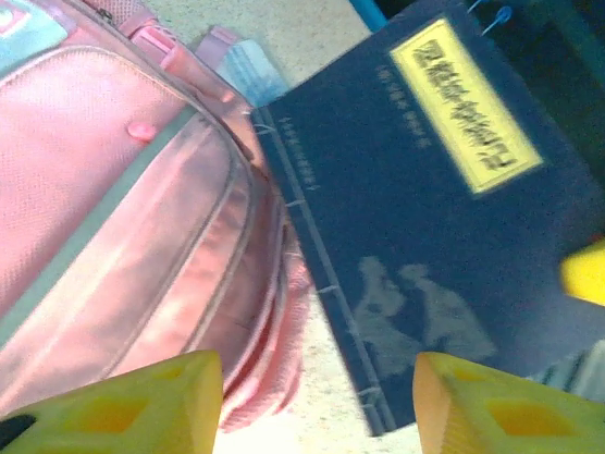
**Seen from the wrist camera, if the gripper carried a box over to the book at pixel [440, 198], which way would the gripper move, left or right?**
right

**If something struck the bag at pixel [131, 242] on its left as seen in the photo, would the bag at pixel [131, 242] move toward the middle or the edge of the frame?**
the middle

